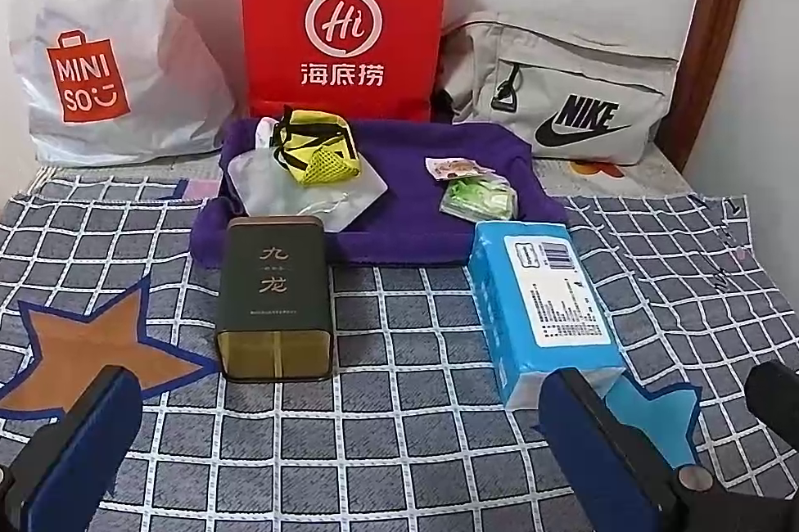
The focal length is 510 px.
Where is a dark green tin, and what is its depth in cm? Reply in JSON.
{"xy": [276, 298], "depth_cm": 34.1}
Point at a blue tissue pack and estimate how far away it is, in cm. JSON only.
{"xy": [546, 302], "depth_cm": 35.5}
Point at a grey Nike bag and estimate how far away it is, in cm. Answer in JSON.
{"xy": [571, 97], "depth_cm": 57.1}
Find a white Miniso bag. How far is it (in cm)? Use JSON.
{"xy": [104, 32], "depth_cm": 42.6}
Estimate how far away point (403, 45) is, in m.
0.548
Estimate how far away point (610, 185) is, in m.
0.596
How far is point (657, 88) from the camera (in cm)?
58.4
